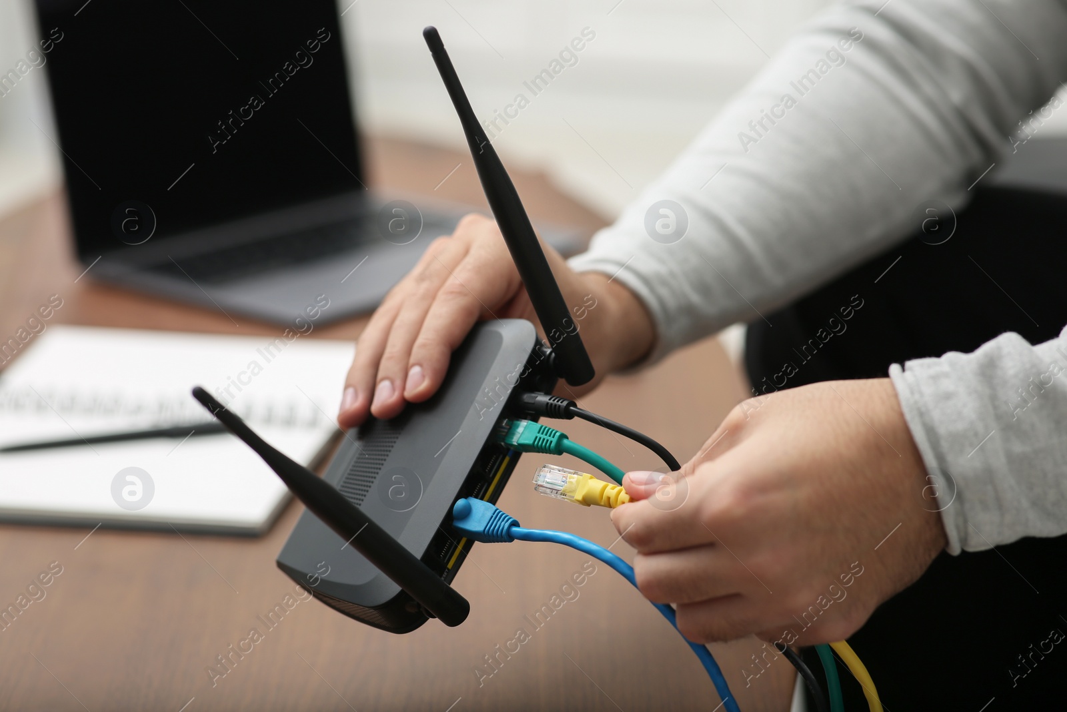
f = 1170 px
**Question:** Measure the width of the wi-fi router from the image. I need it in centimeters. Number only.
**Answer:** 19.1

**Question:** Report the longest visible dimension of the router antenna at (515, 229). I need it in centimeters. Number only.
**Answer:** 17.2

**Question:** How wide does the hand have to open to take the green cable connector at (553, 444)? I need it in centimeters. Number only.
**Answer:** 1.0

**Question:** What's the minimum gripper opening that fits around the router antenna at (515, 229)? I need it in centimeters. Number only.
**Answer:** 1.2

